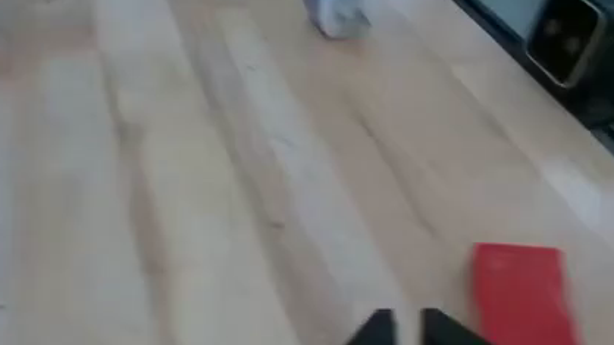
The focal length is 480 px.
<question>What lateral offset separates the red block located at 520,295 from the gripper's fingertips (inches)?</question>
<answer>right by 2 inches</answer>
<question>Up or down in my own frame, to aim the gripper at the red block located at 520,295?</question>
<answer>down</answer>
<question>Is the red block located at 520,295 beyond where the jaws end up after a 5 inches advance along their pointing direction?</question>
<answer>no</answer>
